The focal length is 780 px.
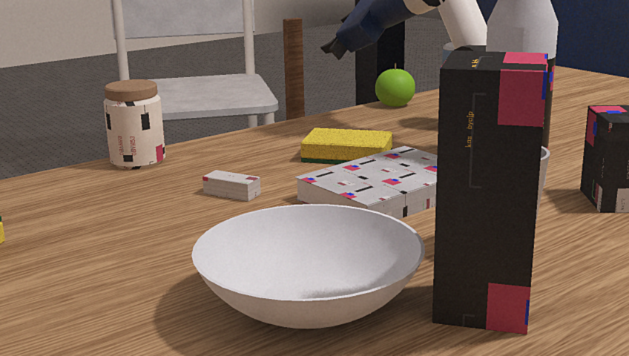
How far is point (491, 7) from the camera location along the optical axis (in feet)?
7.090

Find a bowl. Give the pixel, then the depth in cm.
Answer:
(308,262), 70.1 cm

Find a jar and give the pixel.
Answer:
(134, 124)

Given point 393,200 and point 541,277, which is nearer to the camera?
point 541,277

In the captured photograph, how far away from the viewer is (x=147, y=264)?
726 millimetres

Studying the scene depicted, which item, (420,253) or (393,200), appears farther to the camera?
(393,200)

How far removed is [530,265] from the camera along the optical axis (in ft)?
1.881

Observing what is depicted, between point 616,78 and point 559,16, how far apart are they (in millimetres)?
597

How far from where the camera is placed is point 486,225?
57.3 cm

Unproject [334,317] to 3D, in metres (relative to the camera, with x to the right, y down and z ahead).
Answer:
(0.014, 0.101, 0.565)

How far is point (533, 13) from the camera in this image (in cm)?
82.6

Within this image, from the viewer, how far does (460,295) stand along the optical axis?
1.958 feet

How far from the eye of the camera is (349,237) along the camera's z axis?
2.315ft

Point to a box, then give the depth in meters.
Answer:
[231,185], 0.879 meters

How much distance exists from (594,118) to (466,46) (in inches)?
7.36

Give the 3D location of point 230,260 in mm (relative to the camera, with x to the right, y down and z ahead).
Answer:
(-73, 71, 672)

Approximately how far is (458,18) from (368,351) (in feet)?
1.710

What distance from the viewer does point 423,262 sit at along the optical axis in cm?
71.6

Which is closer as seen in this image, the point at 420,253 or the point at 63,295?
the point at 420,253

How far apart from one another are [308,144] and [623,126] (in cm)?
38.2
